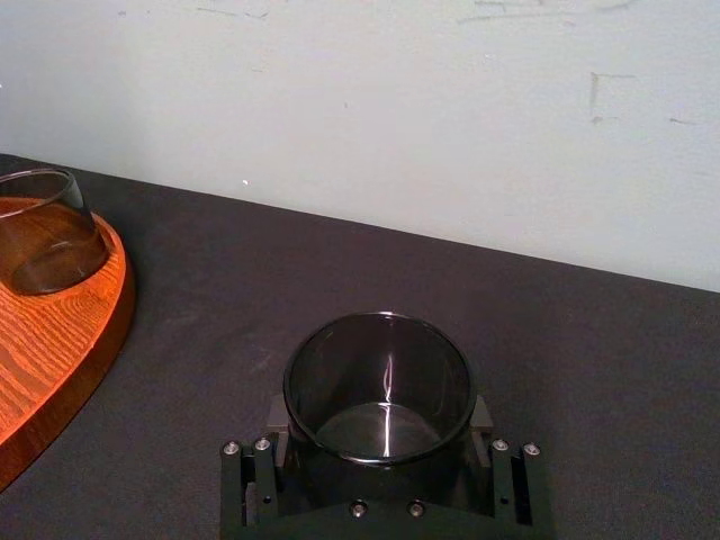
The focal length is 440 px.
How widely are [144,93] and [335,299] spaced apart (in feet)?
0.88

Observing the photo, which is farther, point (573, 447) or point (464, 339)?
point (464, 339)

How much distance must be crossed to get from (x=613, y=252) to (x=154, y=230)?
0.36 meters

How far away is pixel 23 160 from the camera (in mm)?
514

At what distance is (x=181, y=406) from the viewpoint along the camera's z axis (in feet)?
0.74

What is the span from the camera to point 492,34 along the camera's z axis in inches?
10.16

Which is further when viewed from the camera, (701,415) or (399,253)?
(399,253)

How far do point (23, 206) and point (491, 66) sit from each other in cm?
32.3

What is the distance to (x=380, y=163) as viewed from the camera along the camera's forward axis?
0.33m

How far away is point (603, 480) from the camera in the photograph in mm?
190

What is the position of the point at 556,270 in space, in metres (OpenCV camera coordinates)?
(0.136, -0.005, 0.311)

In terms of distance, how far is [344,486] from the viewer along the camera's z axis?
0.491 feet

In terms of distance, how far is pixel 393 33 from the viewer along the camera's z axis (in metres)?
0.28

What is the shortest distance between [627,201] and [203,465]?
288 mm

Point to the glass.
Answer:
(379,389)

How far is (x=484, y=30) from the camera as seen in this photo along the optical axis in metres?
0.26

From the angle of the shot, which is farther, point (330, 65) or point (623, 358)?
point (330, 65)

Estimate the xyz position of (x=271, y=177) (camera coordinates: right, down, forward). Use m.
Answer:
(-0.079, -0.087, 0.384)
